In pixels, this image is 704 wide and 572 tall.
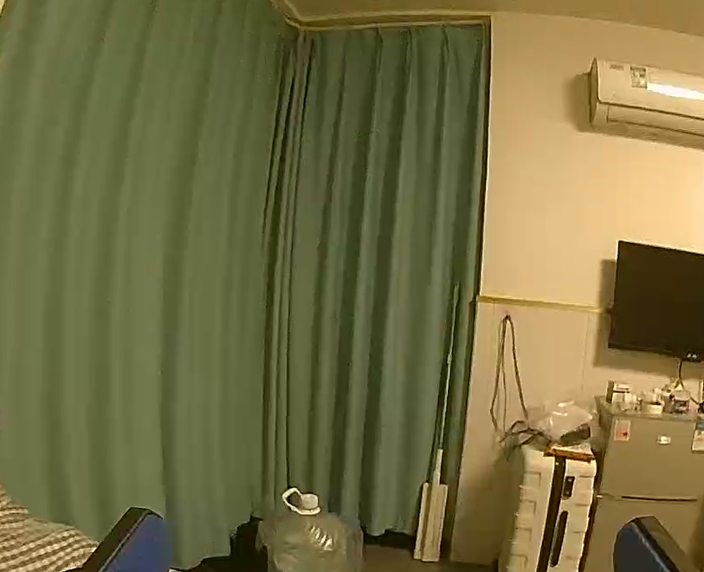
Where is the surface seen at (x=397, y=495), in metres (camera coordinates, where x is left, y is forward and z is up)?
(-0.193, 2.229, -0.919)

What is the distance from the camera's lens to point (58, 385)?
123.8 cm

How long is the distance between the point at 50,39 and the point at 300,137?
4.672 feet

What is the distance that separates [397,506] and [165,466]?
1067 millimetres

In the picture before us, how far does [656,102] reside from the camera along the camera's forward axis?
1793mm

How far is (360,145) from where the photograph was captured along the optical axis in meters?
2.363

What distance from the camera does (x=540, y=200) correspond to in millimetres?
2087

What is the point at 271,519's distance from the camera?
1.685 metres

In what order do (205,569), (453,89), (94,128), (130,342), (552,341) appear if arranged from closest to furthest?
(94,128) → (130,342) → (205,569) → (552,341) → (453,89)

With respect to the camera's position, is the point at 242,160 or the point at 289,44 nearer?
the point at 242,160

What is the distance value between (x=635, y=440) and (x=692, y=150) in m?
1.255

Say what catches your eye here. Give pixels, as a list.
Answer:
- water jug (307,550)

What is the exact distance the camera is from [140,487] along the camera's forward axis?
150.2 centimetres

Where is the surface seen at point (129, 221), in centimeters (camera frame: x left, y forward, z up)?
(65.1, 146.9, 20.3)

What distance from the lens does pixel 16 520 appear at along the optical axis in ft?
2.552

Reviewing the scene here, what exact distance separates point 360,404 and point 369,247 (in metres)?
0.681

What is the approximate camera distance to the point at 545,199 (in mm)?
2078

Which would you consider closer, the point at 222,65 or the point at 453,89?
the point at 222,65
